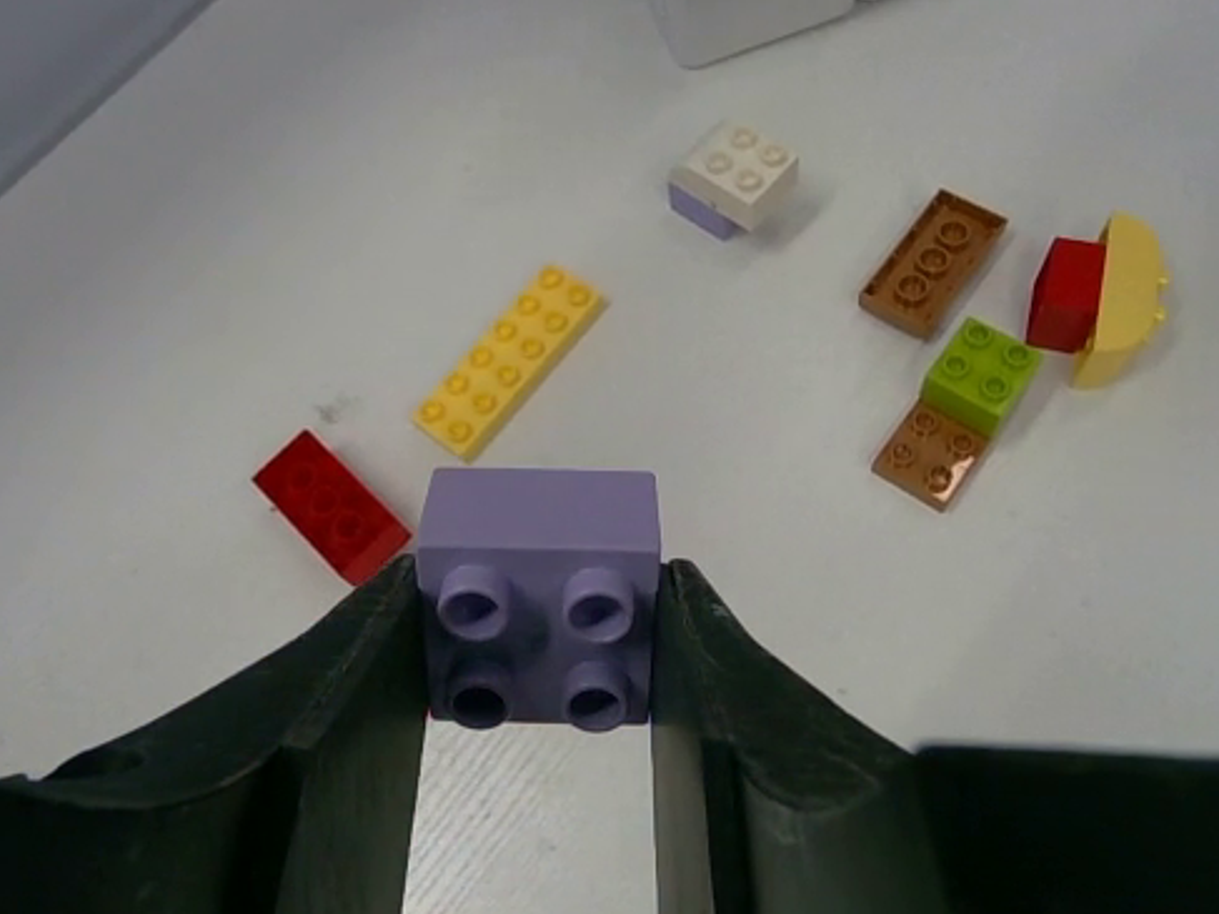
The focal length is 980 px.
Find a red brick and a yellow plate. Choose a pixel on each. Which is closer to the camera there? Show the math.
Red brick: at (1067, 294), depth: about 36.6 cm
Yellow plate: at (509, 359), depth: about 42.4 cm
Comparison: 36.6 < 42.4
Answer: red brick
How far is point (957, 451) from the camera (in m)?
0.368
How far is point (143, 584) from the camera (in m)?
0.421
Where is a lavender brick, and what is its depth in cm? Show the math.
Location: (539, 597)
Edges: (539, 469), (539, 722)
Apparent size = 722 - 469 = 253 px
True size: about 3.4 cm
Distance from the camera = focal length * true size / apparent size = 980 * 3.4 / 253 = 13.2 cm
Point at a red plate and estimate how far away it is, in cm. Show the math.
Location: (334, 504)
Edges: (305, 537), (360, 482)
Apparent size = sqrt((360 - 305)^2 + (537 - 482)^2) = 78 px
True size: about 3.1 cm
Distance from the camera = focal length * true size / apparent size = 980 * 3.1 / 78 = 38.9 cm
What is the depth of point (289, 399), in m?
0.446
